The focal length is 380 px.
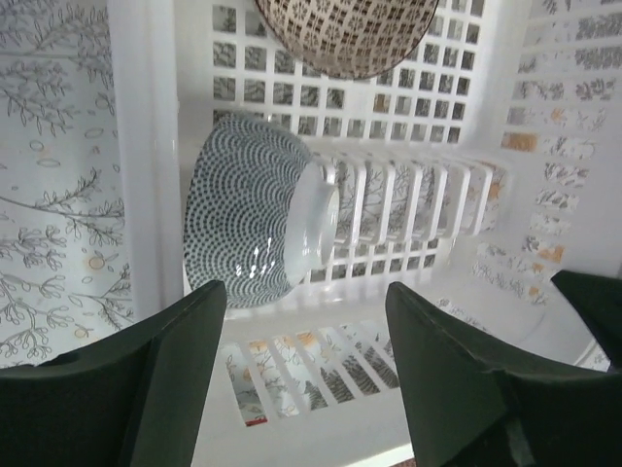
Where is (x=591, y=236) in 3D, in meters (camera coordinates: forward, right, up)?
(0.279, 0.208, 0.002)

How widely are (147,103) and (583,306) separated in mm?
302

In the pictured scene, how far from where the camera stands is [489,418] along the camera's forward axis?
0.211ft

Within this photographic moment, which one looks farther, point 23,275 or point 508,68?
point 508,68

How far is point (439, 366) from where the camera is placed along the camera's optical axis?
8.9 centimetres

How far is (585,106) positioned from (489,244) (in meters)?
0.136

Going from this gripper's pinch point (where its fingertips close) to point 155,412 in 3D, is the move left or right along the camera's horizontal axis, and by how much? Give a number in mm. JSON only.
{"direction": "left", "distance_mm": 31}

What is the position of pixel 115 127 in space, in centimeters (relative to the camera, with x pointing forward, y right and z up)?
(23.5, -12.4, 7.0)

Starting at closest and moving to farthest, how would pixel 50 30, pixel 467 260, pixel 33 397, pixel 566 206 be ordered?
pixel 33 397 < pixel 50 30 < pixel 566 206 < pixel 467 260

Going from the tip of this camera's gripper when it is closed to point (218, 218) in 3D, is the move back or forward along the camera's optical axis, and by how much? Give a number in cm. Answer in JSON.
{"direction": "forward", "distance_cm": 2.1}

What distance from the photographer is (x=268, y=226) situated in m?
0.179

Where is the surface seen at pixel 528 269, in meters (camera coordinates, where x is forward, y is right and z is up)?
(0.320, 0.183, -0.026)

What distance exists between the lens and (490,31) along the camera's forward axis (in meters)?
0.324

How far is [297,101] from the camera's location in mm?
268

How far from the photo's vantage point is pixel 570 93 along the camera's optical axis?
27.6 centimetres

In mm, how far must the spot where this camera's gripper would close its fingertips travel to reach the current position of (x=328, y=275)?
184

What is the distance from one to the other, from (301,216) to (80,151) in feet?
0.501

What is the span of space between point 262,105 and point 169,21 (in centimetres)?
15.1

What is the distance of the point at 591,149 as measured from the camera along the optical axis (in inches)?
10.59

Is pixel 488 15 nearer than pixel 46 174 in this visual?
No

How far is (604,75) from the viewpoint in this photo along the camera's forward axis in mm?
254

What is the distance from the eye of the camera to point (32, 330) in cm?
25.6

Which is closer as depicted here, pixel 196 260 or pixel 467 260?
pixel 196 260

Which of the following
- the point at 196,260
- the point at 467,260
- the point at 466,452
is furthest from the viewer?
the point at 467,260

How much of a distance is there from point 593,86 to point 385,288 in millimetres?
228

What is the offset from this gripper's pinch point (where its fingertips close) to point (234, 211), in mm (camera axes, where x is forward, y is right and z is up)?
(22, -32, 31)

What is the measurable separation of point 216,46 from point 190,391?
0.210 metres
